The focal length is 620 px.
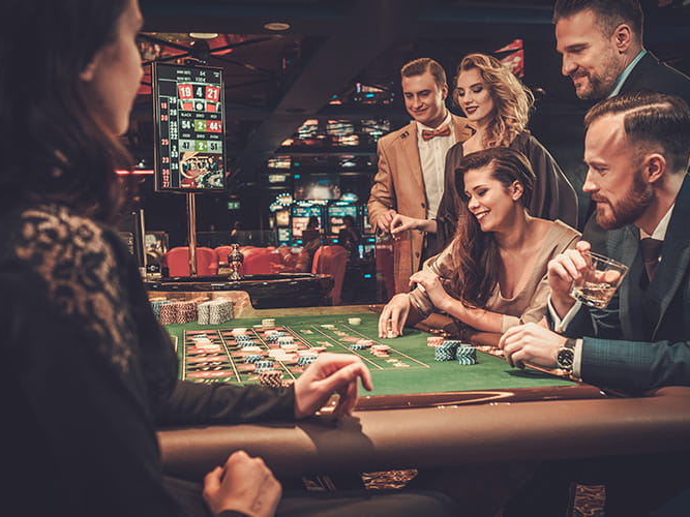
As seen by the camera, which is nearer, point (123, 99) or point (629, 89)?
point (123, 99)

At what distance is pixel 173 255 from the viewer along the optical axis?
835 centimetres

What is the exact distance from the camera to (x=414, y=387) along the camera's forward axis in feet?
5.42

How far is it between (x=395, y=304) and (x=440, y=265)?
0.62m

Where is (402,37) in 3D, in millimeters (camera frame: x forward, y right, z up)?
(5687, 528, 2012)

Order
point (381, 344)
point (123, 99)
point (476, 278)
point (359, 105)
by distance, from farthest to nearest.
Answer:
point (359, 105) → point (476, 278) → point (381, 344) → point (123, 99)

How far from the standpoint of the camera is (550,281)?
2.07 meters

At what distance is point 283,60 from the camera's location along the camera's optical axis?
759cm

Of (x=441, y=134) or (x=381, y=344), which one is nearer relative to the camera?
(x=381, y=344)

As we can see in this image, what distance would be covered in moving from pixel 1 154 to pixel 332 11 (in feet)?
16.1

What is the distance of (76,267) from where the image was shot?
28.0 inches

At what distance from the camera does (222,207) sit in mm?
21707

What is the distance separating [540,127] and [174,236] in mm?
18001

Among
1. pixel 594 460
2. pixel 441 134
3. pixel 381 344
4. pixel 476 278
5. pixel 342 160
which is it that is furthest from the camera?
pixel 342 160

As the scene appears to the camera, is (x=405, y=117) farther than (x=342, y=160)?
No

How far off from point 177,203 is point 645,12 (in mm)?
16993

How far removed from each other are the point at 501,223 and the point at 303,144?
10813mm

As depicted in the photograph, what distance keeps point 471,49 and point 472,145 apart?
3113 mm

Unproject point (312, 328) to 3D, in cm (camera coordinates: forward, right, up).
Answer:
(284, -15, -32)

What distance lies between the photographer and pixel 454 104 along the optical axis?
156 inches

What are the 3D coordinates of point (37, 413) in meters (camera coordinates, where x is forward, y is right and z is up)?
(0.68, -0.33, -0.17)

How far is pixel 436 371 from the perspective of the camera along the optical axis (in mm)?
1860

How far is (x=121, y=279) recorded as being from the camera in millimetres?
803
